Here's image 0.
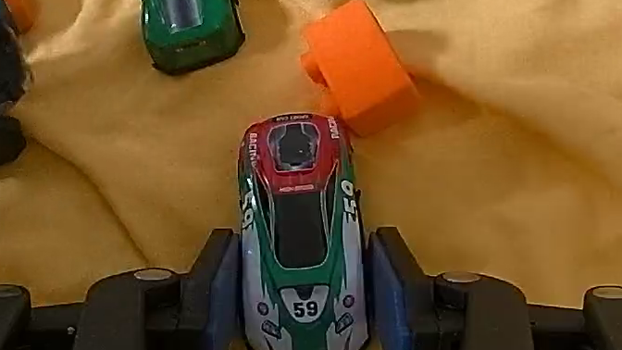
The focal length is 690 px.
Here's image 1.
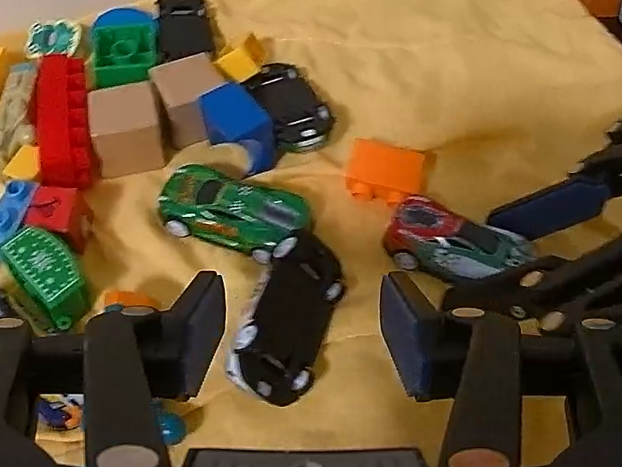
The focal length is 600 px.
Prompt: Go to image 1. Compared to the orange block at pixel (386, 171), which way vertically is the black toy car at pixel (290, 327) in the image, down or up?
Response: down

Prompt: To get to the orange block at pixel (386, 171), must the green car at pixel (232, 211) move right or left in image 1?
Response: right

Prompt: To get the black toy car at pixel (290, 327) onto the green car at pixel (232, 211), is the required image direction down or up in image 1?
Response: up

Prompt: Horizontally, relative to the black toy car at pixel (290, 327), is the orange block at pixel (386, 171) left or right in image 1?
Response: right

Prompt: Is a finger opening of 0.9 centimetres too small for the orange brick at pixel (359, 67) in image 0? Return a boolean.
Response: true

